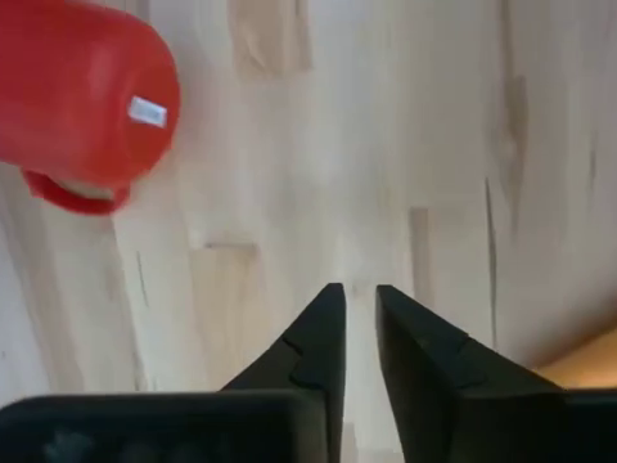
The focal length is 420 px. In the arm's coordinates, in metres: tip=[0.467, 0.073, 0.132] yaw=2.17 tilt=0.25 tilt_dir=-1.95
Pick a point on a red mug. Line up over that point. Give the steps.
Red mug: at (50, 88)
Spot straight below the gripper: (382, 228)
Gap right in the image ≈ -0.132 m
Gap up in the image ≈ 0.065 m
Image right, in the arm's axes = (cos(yaw), sin(yaw)) = (cos(2.17), sin(2.17)) = (-0.564, 0.826)
Image up, in the arm's axes = (-sin(yaw), cos(yaw)) = (-0.826, -0.564)
Move = gap right × image right + gap up × image up = -0.132 × (-0.564, 0.826) + 0.065 × (-0.826, -0.564) = (0.021, -0.146) m
New position = tip + move = (0.467, 0.073) + (0.021, -0.146) = (0.488, -0.073) m
Distance to move = √(0.021² + (-0.146)²) = 0.148 m
Lined up already (within 0.02 m)? 0.148 ≥ 0.02, so no
